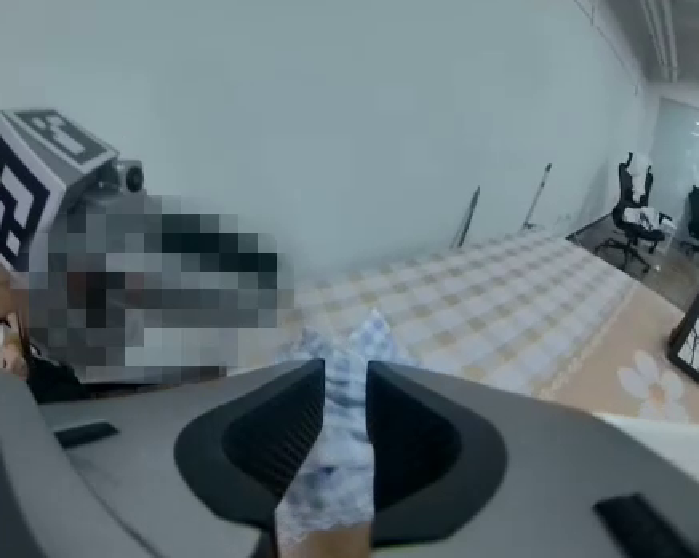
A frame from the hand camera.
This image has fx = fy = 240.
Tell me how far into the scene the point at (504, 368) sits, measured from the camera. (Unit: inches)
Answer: 14.0
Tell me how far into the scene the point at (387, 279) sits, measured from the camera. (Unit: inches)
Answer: 21.8
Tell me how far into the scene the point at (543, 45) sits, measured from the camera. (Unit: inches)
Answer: 29.3
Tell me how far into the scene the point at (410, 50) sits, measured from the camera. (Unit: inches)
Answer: 24.9
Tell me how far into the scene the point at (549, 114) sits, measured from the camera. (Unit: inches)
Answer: 42.0
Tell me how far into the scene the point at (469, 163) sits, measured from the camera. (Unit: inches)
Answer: 41.4
